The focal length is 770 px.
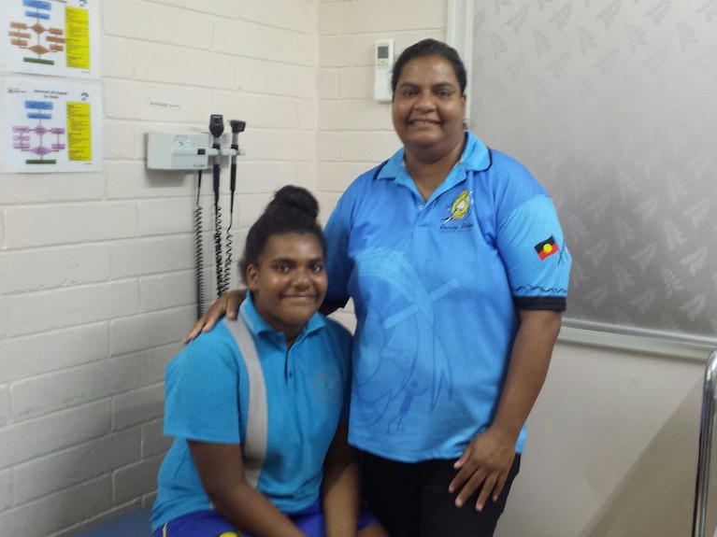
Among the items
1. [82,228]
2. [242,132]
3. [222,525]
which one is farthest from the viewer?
[242,132]

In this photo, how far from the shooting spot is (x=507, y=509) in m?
2.47

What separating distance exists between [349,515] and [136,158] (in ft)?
3.73

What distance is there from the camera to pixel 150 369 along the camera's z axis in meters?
2.29

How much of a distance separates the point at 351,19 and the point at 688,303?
1425mm

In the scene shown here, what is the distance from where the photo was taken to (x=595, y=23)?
85.6 inches

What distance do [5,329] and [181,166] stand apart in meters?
0.66

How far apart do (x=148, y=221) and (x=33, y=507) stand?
32.3 inches

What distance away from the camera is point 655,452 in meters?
2.18

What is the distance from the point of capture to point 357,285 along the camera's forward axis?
1693 millimetres

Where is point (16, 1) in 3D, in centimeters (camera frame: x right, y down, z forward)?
(-81, -63, 183)

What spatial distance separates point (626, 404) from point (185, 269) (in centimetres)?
135

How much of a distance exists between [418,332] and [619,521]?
1.09 meters

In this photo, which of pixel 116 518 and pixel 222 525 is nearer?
pixel 222 525

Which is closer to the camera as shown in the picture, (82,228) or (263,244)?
(263,244)

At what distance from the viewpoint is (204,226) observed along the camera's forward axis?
94.4 inches

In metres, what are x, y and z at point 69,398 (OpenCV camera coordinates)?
(-0.77, 0.35, 2.07)

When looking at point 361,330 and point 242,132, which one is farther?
point 242,132

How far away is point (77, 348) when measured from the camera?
207 centimetres

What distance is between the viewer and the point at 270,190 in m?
2.62

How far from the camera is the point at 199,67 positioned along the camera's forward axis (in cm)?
231

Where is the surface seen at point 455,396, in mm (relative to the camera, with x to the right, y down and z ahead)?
(198, 261, 1581)

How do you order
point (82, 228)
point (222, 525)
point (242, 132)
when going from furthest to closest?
point (242, 132) > point (82, 228) > point (222, 525)
